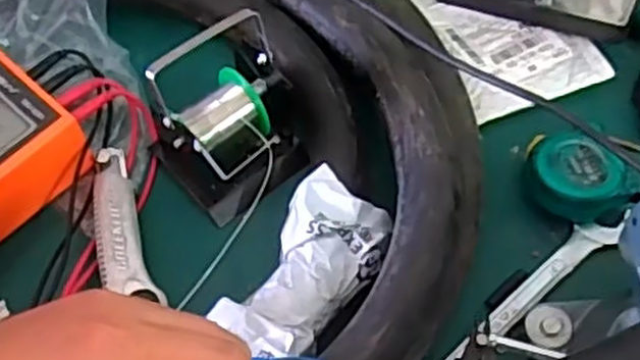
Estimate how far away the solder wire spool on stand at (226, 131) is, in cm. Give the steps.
Edges: (185, 40), (247, 209)
Real size: about 12.7 cm
Size in pixels = sqrt((247 - 185)^2 + (209 - 40)^2) = 180 px
Focal length: about 770 px
Distance from the camera = focal length * real size / size in pixels = 770 * 12.7 / 180 = 54.3 cm
